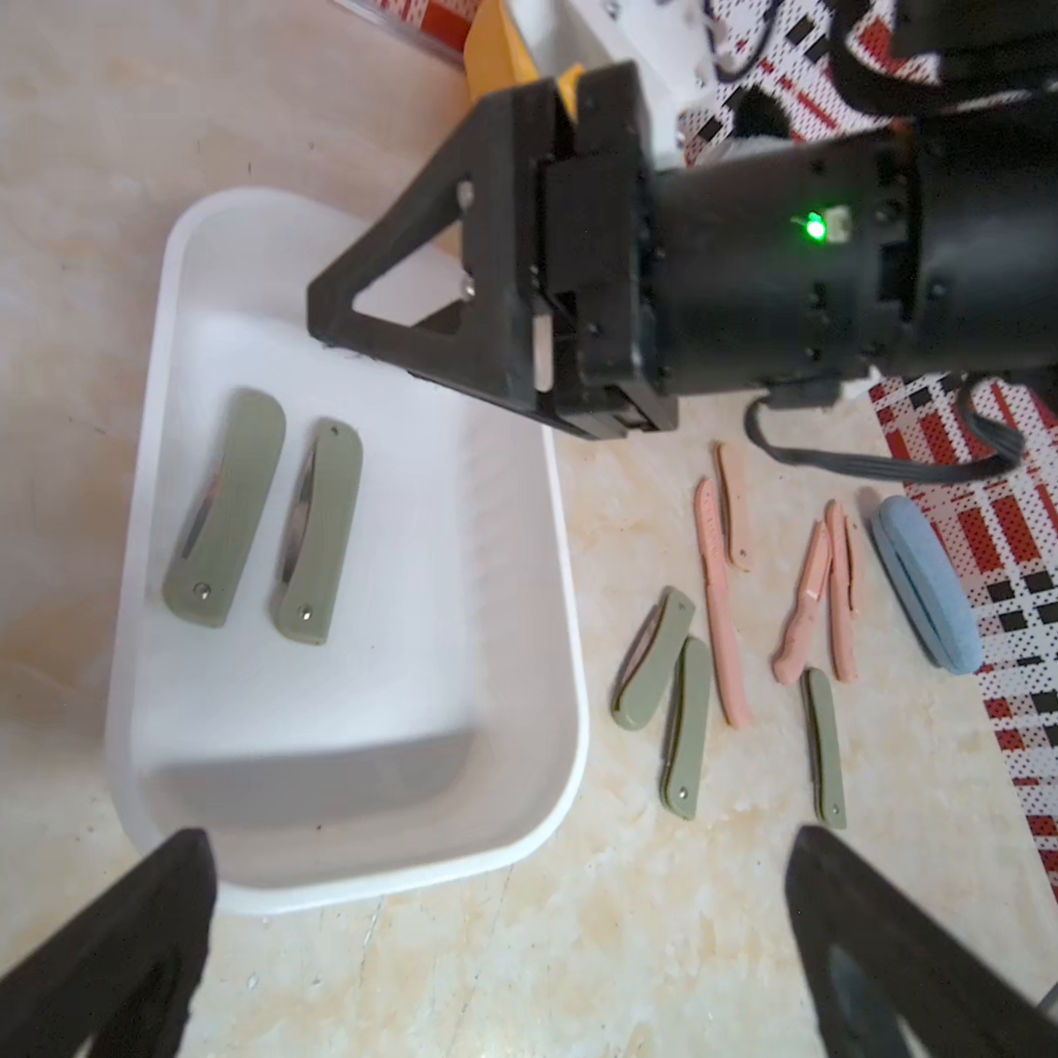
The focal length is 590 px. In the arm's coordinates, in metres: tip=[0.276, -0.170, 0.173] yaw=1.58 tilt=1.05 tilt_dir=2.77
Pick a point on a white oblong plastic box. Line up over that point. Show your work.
White oblong plastic box: at (374, 762)
Where the gripper would land: (256, 847)
Error right in the picture ≈ 0.042 m
Error up in the picture ≈ 0.030 m
Picture right, in the arm's axes = (cos(yaw), sin(yaw)) = (cos(1.58), sin(1.58)) = (-0.009, 1.000)
Picture up, in the arm's axes = (-sin(yaw), cos(yaw)) = (-1.000, -0.009)
Move = error right · picture right + error up · picture up = 0.042 · (-0.009, 1.000) + 0.030 · (-1.000, -0.009) = (-0.030, 0.042) m
Goal = tip + move = (0.276, -0.170) + (-0.030, 0.042) = (0.246, -0.128) m
Length of the move = √((-0.030)² + 0.042²) = 0.052 m
Lined up before the move (within 0.02 m)? 0.052 ≥ 0.02, so no
